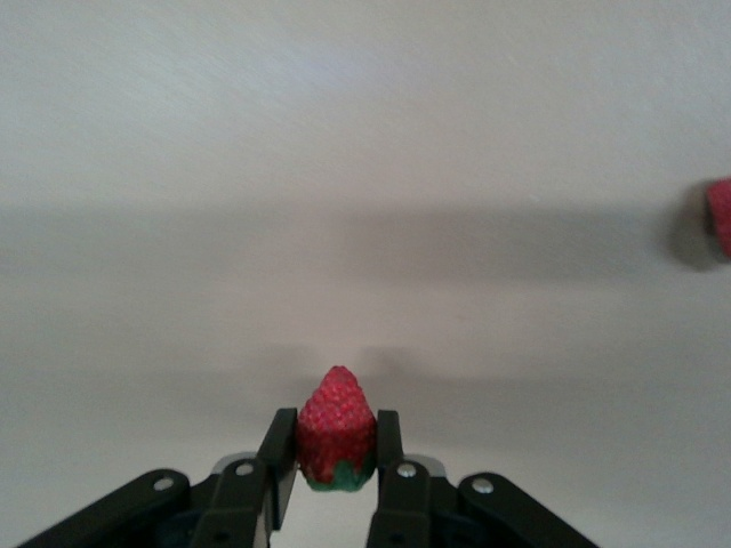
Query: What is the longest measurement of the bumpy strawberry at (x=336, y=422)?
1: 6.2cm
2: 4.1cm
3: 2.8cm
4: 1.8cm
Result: 2
